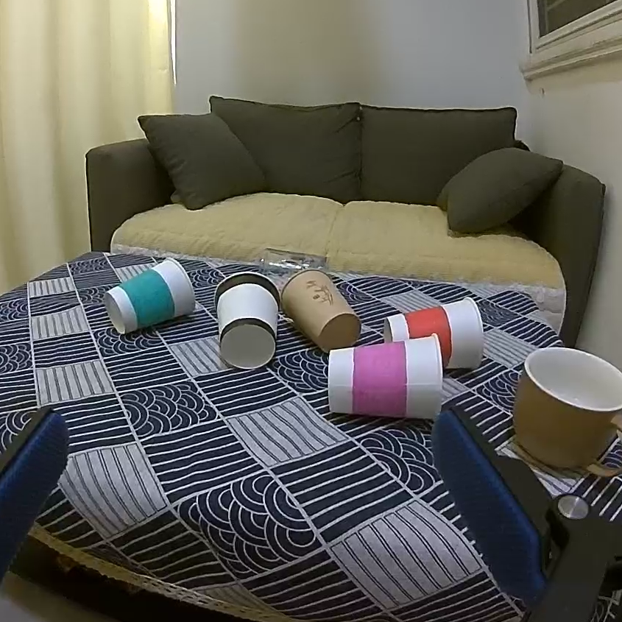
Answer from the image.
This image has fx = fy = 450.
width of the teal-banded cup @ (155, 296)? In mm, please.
62 millimeters
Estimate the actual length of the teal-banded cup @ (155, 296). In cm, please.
10.6 centimeters
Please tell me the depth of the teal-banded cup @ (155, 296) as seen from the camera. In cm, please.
52.2 centimeters
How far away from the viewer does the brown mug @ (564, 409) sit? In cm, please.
25.6 centimeters
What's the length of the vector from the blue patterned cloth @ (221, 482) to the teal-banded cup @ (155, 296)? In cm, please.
27.2 centimeters
